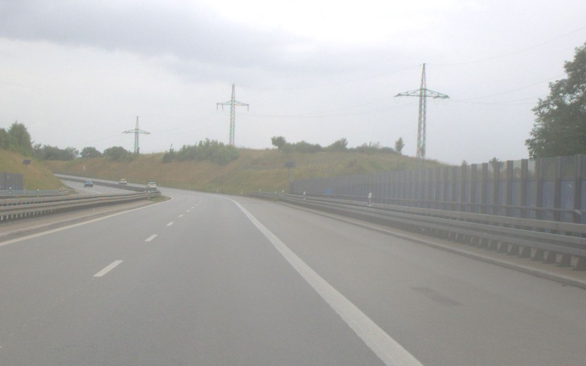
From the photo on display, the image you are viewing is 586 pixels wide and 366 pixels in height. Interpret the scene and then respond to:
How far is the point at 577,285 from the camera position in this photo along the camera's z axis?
24.8 m

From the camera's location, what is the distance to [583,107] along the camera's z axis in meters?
47.8

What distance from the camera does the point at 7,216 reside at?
2068 inches

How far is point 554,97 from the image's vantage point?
4885 cm

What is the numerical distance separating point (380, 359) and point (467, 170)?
38048 millimetres

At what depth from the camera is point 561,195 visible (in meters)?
37.2

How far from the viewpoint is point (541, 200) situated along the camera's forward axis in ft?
130

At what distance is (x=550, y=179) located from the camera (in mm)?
37859

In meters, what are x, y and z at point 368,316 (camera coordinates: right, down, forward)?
(0.90, 1.57, 18.81)

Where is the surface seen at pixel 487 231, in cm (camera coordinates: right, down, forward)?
(470, 118, 3825)

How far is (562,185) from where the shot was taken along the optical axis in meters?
37.2

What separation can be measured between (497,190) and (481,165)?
4135 mm

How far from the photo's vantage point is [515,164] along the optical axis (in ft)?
144

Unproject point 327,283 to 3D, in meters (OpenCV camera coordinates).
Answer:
(0.54, 1.57, 24.76)
